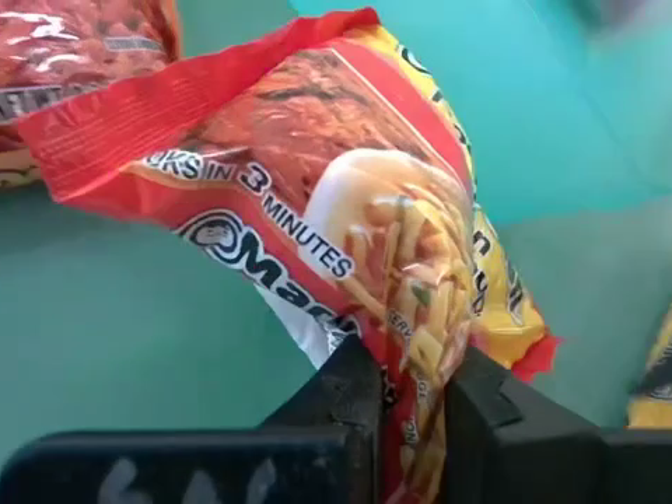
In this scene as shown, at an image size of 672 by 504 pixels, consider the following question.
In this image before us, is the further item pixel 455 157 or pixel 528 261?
pixel 528 261

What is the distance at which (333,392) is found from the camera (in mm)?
67

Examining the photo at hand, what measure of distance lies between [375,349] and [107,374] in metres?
0.069

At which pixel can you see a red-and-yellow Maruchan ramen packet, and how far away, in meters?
(375, 252), 0.080 meters

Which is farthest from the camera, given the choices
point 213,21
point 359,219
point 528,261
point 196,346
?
point 528,261

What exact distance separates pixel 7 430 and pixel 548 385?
18.2 cm

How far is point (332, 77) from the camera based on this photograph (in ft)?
0.307

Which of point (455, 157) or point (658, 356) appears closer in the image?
point (455, 157)

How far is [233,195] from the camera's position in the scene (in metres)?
0.085

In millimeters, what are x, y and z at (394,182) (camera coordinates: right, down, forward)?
(11, -13, 84)

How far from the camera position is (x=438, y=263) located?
0.078 metres

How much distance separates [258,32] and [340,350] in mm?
115

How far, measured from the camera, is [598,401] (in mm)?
199

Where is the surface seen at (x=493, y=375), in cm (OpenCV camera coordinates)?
(2.6, 2.0, 7.2)

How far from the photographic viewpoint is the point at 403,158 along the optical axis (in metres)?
0.088

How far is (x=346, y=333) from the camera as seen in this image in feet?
0.286

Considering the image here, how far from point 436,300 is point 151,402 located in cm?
7.8

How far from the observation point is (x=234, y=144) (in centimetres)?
8.5
